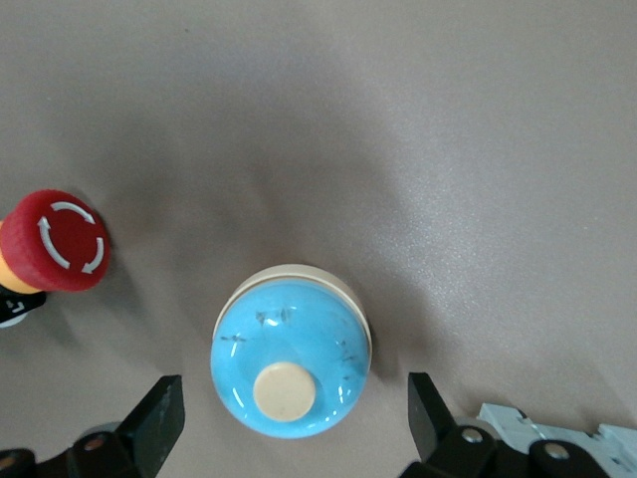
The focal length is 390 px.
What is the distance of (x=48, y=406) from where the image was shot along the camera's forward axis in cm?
16.5

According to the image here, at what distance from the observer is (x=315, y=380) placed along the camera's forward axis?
12.0 centimetres

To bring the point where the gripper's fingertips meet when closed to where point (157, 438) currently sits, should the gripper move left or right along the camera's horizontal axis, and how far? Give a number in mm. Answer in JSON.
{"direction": "left", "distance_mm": 43}

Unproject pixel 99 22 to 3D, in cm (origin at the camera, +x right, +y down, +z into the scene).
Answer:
(-8.2, -8.0, 14.0)

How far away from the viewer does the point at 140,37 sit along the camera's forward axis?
14.1cm

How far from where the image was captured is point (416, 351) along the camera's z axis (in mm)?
157

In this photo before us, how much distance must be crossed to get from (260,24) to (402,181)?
7.8 centimetres

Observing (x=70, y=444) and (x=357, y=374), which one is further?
(x=70, y=444)

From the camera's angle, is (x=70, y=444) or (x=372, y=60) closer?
(x=372, y=60)

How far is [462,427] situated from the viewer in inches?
4.23

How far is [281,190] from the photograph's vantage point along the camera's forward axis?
149 millimetres

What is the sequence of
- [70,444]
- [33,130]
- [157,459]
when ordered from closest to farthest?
[157,459]
[33,130]
[70,444]

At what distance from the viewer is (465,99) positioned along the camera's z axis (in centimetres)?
14.2

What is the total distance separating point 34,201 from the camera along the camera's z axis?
0.128 meters

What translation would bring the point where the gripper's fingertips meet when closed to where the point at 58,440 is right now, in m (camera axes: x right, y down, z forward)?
(-0.104, 0.028, 0.004)

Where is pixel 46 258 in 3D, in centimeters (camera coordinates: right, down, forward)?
(-9.0, 0.6, 12.4)

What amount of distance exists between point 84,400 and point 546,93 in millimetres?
224

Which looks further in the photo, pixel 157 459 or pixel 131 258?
pixel 131 258

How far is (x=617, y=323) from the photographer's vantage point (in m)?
0.154

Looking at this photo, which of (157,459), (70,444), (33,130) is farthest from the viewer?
(70,444)

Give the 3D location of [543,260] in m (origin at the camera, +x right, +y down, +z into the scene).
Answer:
(0.088, 0.008, 0.150)

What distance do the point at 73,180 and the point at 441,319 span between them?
6.14 inches

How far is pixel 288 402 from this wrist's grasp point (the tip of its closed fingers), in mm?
47

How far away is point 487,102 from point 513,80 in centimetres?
1.2

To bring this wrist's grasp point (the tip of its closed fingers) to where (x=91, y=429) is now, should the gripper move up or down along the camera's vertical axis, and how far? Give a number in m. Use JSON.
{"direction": "down", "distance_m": 0.018}

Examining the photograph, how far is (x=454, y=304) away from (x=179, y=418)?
0.116 meters

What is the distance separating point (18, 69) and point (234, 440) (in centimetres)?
17.0
